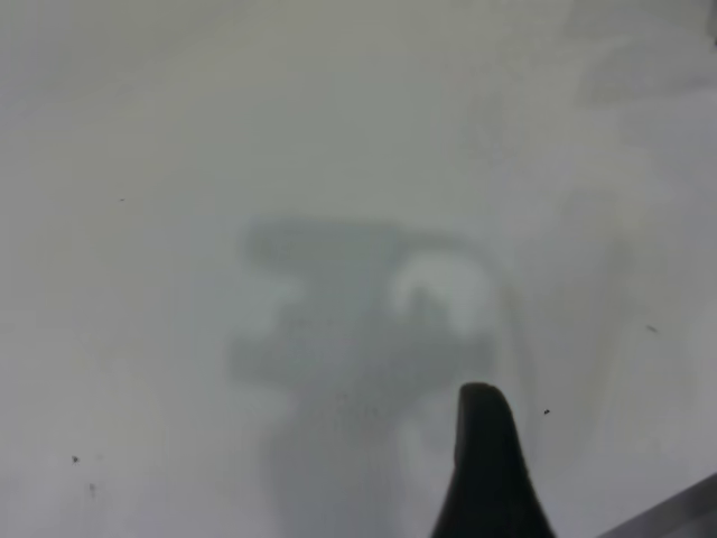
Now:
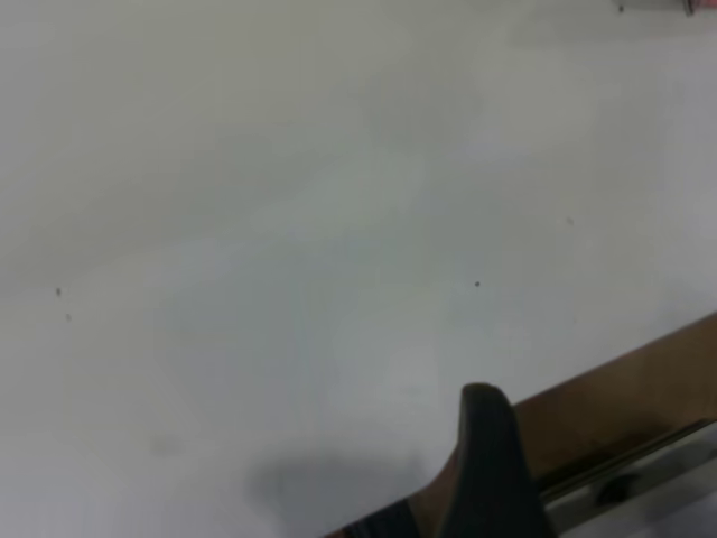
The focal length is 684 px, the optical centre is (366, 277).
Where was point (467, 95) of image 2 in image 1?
[523, 185]
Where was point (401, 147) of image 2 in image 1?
[447, 256]
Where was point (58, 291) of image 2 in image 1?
[72, 460]
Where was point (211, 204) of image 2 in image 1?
[231, 344]
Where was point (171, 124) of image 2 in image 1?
[173, 251]
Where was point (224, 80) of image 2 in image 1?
[229, 188]
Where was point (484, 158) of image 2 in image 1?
[546, 263]
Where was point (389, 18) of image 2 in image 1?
[422, 90]
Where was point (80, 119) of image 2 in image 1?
[62, 253]
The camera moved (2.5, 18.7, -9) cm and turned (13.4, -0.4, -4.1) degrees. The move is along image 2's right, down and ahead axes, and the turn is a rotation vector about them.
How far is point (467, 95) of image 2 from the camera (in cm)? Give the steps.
In image 1: (523, 185)
Lens distortion: small
With the camera's turn undone = (523, 185) rotated by (-13.4, 0.4, 4.1) degrees = (528, 357)
Parallax in y = 357 − 95 = 262 px
Pixels from centre = 357 − 277 = 80 px
Depth = (focal length × move down − pixels from centre × move ahead) ÷ parallax = (684 × 18.7 − 80 × (-9)) ÷ 262 = (12790.8 − (-720)) ÷ 262 = 13510.8 ÷ 262 = 51.6 cm
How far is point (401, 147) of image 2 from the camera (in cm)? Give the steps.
In image 1: (447, 256)
Lens distortion: small
With the camera's turn undone = (447, 256) rotated by (-13.4, 0.4, 4.1) degrees = (449, 424)
Parallax in y = 424 − 147 = 277 px
Pixels from centre = 424 − 277 = 147 px
Depth = (focal length × move down − pixels from centre × move ahead) ÷ parallax = (684 × 18.7 − 147 × (-9)) ÷ 277 = (12790.8 − (-1323)) ÷ 277 = 14113.8 ÷ 277 = 51.0 cm
